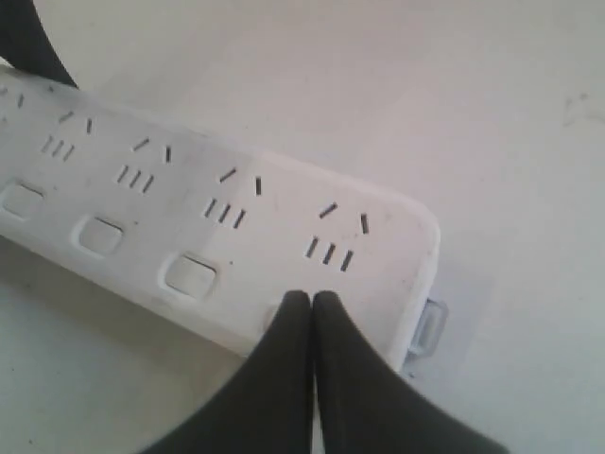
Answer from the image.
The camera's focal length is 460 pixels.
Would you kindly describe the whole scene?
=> A long white object with rows of slots and small square buttons lies diagonally on a plain, pale surface. Its left end runs out of the frame. Dark parts of a gripper reach in from the bottom and the upper left.
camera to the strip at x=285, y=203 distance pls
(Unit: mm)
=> ~151 mm.
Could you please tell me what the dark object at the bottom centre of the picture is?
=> A black gripper finger
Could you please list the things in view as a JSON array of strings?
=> ["white power strip", "black gripper fingers", "pale tabletop"]
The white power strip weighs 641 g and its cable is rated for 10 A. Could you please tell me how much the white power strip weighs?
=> 641 g
